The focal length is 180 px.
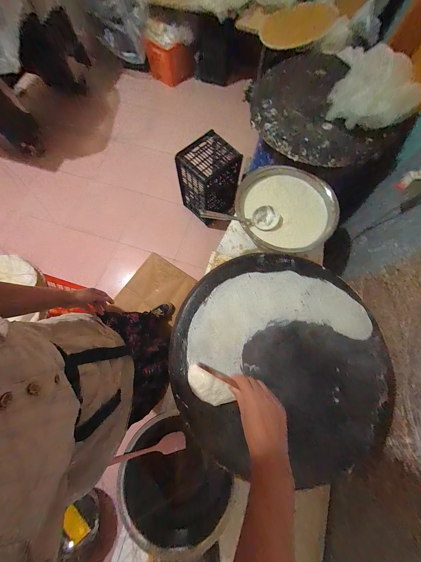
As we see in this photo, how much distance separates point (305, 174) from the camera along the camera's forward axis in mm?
771

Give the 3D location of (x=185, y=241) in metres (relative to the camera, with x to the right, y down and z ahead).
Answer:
(-0.219, -0.350, 1.624)

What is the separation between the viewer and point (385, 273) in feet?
2.135

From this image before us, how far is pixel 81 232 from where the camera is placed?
1.486m

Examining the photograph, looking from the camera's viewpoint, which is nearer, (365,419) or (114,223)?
(365,419)

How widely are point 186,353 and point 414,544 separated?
0.648 meters

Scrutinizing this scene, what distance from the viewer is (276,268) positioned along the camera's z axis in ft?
1.711

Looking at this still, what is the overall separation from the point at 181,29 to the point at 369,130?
199.2 cm

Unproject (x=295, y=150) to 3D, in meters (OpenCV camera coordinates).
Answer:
(0.349, -0.538, 0.749)

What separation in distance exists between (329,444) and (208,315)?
401 mm

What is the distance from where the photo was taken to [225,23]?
1.457m

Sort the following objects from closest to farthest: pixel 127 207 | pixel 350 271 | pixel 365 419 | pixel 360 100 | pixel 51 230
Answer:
pixel 365 419 → pixel 360 100 → pixel 350 271 → pixel 51 230 → pixel 127 207

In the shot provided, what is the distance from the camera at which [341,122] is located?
0.699 meters

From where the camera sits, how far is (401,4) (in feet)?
3.664

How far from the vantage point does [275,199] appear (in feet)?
2.588

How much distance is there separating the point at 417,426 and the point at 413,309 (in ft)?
0.956

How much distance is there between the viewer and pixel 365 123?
0.666 metres

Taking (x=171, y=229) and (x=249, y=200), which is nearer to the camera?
(x=249, y=200)

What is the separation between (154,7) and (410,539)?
119.03 inches

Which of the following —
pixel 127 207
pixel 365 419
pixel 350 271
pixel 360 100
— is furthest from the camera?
pixel 127 207

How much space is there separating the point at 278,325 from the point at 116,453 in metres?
0.584

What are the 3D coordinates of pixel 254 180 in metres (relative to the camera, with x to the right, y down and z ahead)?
(0.203, -0.459, 0.832)
